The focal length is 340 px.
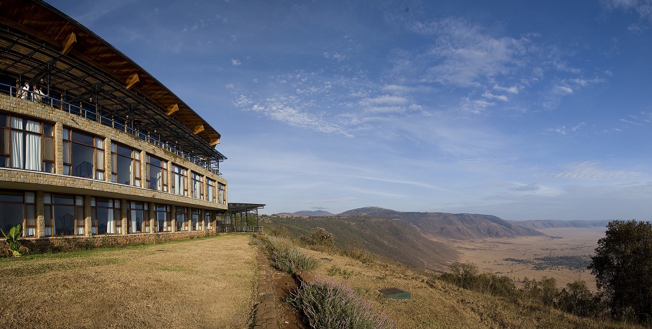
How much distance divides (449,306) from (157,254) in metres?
12.4

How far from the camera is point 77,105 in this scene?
925 inches

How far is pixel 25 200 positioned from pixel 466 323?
65.9 feet

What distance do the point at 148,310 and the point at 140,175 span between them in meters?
19.0

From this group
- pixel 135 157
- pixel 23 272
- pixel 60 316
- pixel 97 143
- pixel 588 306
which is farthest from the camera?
pixel 135 157

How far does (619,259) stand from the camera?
18.0 m

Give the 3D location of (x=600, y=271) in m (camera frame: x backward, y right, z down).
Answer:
(-18.95, 15.30, 5.96)

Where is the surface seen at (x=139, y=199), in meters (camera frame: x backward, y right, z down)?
(-24.12, -13.23, 2.47)

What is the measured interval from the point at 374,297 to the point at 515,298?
22.9 feet

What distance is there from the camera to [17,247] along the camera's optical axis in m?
14.2

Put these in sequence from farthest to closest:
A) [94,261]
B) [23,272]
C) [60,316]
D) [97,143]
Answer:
[97,143], [94,261], [23,272], [60,316]

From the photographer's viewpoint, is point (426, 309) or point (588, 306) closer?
point (426, 309)

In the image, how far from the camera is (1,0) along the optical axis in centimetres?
1573

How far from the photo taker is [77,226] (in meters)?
18.8

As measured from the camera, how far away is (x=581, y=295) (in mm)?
17484

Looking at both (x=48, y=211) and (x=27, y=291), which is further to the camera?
(x=48, y=211)

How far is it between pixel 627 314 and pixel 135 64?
103 feet

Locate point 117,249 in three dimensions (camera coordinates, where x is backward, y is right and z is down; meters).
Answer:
(-17.28, -10.58, 4.33)

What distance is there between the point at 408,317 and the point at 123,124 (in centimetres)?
2732

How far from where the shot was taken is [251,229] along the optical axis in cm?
4462

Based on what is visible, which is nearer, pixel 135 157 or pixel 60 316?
pixel 60 316

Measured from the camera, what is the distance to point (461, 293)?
13.9 m

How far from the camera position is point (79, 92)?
23.1 meters
